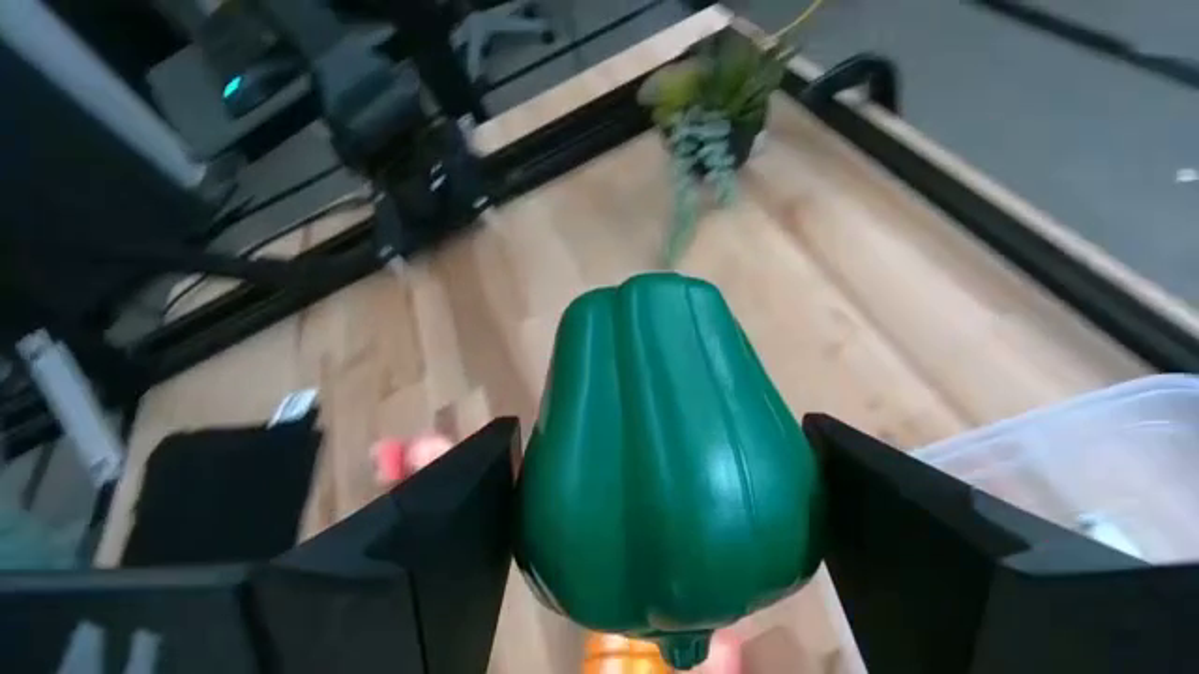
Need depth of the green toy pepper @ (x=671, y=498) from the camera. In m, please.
Approx. 0.080 m.
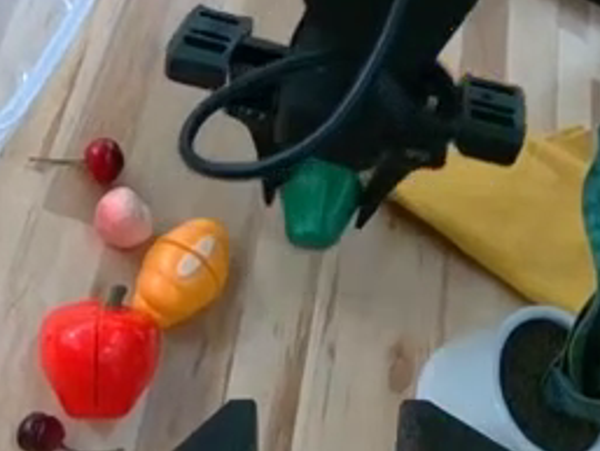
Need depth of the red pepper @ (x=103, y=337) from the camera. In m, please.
Approx. 0.359 m.
